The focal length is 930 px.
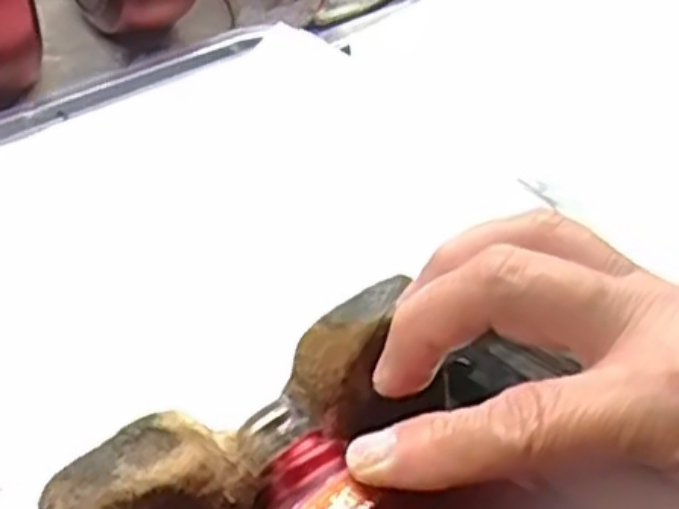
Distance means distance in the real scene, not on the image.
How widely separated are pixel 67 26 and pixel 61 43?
0.03 m

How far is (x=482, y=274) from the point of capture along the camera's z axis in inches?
9.10

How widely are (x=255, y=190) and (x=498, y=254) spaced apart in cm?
34.5

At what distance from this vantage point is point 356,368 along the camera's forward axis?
27.0 centimetres

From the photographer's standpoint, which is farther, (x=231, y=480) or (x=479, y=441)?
(x=231, y=480)

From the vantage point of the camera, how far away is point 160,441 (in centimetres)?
24.6

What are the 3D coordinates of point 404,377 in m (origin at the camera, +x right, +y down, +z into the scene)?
(0.017, 0.032, 0.249)

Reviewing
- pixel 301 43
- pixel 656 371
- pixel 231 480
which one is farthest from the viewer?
pixel 301 43

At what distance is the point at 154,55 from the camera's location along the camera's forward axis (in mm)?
573

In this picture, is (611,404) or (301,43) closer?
(611,404)

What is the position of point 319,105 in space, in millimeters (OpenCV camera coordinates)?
(-12, -90, 559)

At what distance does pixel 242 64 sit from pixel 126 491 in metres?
0.35

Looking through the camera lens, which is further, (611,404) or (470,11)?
(470,11)

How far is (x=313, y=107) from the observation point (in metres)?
0.56

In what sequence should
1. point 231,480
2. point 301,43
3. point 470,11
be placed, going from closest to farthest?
point 231,480
point 301,43
point 470,11

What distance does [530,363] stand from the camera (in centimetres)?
23.5

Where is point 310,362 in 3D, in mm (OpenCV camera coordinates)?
(-8, 31, 271)

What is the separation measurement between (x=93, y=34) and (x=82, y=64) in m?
0.04

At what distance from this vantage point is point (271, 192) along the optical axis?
579mm

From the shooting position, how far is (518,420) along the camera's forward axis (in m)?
0.22

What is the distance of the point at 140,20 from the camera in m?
0.56

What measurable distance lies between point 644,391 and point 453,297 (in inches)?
2.01

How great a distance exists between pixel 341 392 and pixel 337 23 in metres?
0.41
